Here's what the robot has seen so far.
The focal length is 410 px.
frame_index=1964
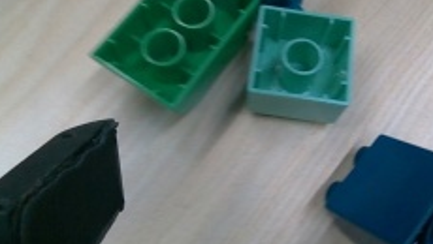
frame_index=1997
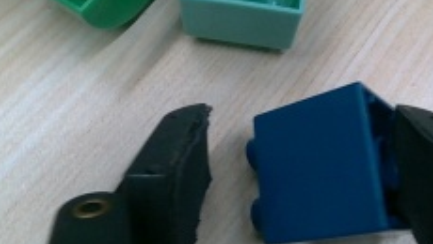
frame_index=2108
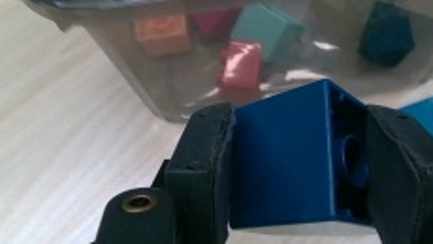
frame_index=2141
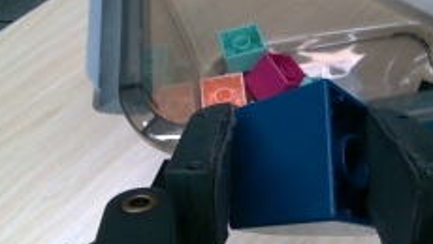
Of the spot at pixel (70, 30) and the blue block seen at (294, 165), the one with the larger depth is the spot at pixel (70, 30).
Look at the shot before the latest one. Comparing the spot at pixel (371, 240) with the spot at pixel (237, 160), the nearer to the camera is the spot at pixel (237, 160).
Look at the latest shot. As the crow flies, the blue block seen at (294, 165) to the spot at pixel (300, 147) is 0.2 inches.
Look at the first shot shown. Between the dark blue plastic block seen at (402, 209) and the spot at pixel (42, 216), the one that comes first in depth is the spot at pixel (42, 216).
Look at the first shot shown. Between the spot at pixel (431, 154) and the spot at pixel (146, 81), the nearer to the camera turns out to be the spot at pixel (431, 154).
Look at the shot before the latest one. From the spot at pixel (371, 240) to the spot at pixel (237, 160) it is 5.8 inches.
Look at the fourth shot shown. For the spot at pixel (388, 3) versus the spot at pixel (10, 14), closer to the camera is the spot at pixel (388, 3).
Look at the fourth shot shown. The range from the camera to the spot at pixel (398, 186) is 3.0 inches.
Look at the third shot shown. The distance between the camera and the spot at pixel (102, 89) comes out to 11.1 inches.
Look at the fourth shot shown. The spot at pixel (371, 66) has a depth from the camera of 12.4 inches.
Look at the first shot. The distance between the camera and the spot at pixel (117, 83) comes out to 6.0 inches.
